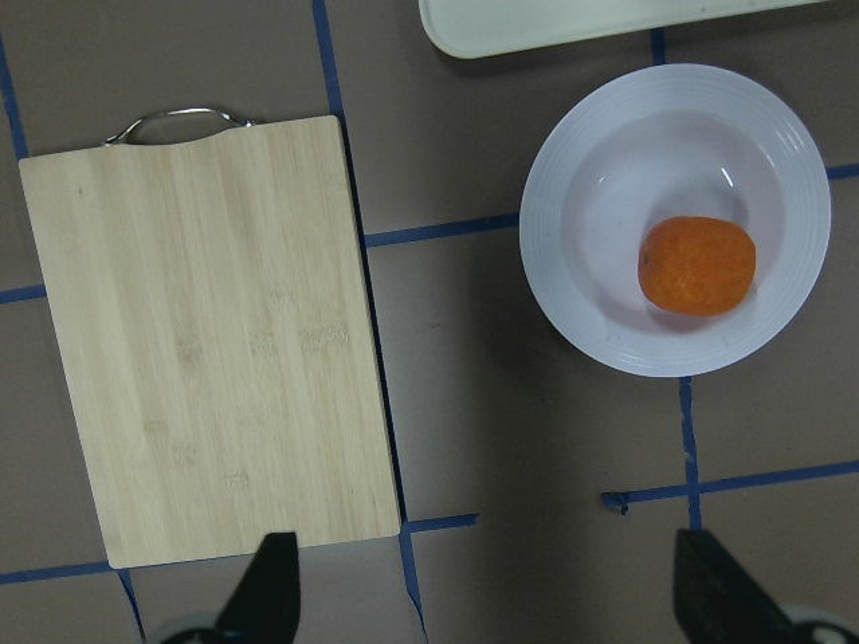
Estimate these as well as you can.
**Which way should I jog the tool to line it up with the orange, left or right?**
Right.

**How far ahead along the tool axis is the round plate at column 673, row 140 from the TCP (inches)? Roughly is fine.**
12in.

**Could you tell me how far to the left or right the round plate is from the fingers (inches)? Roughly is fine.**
6in to the right.

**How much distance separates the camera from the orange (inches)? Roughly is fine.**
16in.

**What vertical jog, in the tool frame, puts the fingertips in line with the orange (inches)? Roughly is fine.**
3in up.

